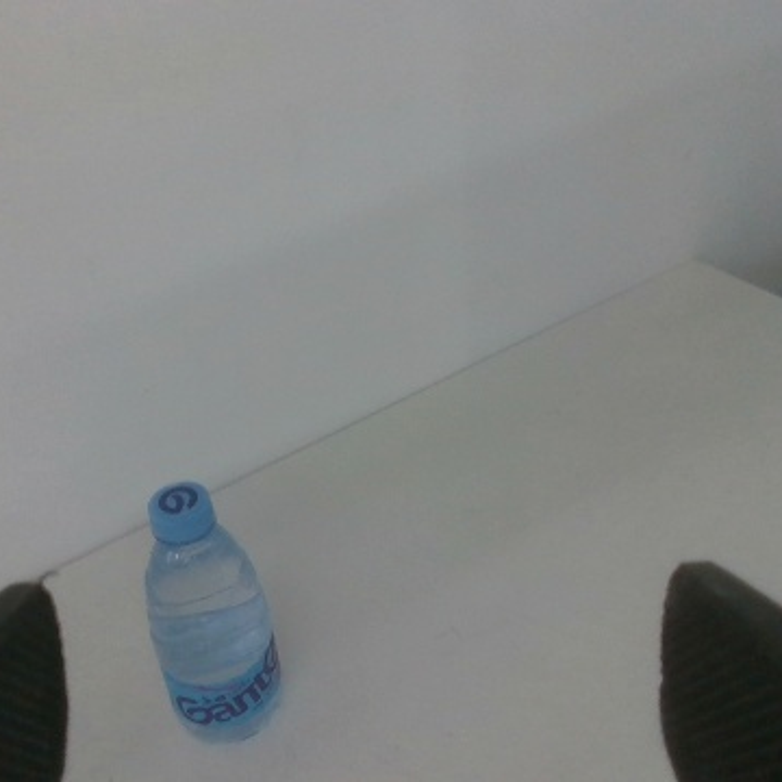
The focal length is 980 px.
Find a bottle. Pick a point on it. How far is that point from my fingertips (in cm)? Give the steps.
Where the fingertips would meet: pixel (373, 632), depth ≈ 11.9 cm
Bottle: pixel (209, 611), depth ≈ 49.5 cm
Forward = object depth - fingertip depth = 49.5 - 11.9 = 37.6 cm
Right of the fingertips ≈ -7.1 cm
Down from the fingertips ≈ 8.0 cm
Distance = sqrt(forward^2 + right^2 + down^2) = sqrt(37.6^2 + (-7.1)^2 + 8.0^2) = 39.1 cm
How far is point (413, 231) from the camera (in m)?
0.71
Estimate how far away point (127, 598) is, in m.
0.66
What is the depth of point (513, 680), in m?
0.57
